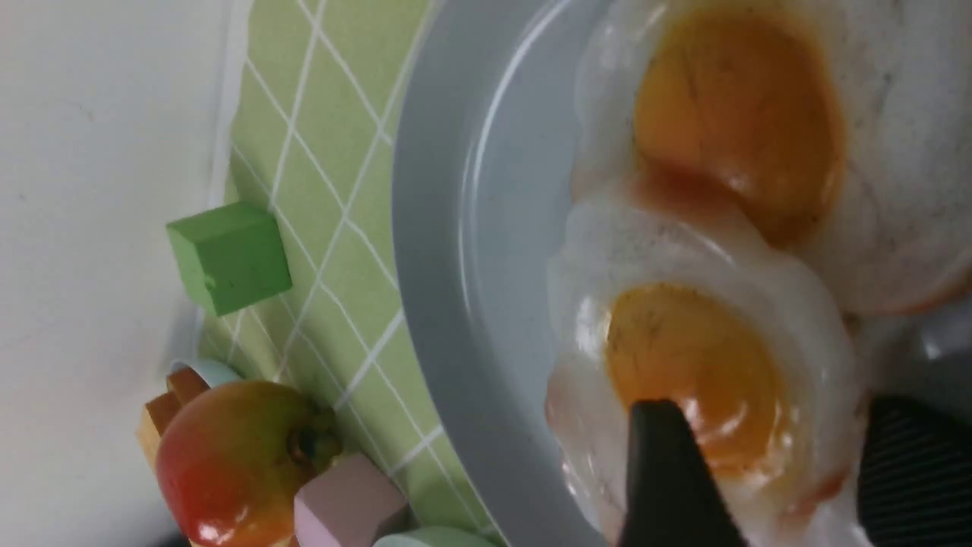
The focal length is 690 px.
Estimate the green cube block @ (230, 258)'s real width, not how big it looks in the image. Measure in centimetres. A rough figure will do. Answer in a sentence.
For the green cube block @ (230, 258), the width is 5 cm.

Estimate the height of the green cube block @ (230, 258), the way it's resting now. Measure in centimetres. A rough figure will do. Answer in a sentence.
The green cube block @ (230, 258) rises 3 cm from the table.

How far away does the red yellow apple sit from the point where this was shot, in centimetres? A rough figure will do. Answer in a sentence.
Measured from the camera, the red yellow apple is 30 cm away.

